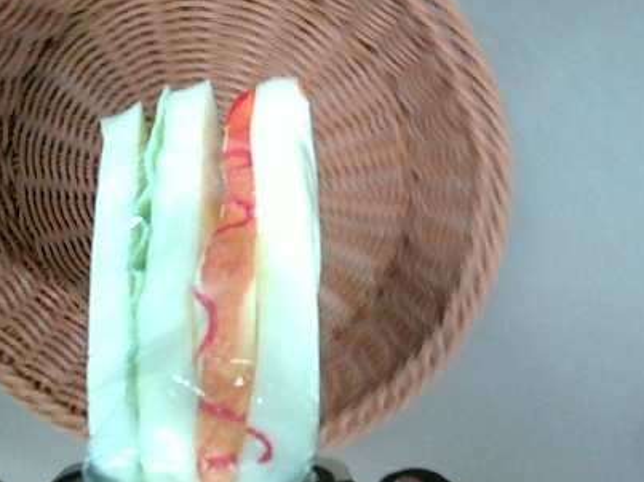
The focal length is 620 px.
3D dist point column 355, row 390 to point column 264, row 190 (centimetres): 21.7
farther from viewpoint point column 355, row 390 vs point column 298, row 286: point column 355, row 390
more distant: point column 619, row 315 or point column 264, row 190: point column 619, row 315
